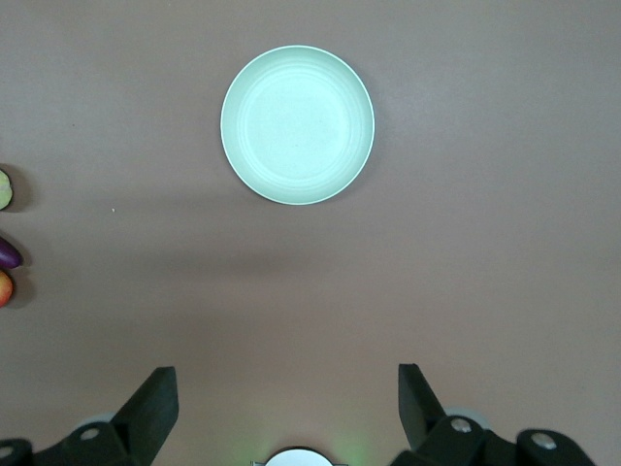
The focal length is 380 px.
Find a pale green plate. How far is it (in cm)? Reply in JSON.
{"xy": [298, 125], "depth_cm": 56.5}
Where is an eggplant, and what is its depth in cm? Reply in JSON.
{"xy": [12, 259], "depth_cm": 60.4}
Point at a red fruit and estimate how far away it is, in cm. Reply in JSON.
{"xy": [5, 281], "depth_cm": 60.7}
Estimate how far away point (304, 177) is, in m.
0.580
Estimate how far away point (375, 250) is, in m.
0.609
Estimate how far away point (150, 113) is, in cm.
56.6
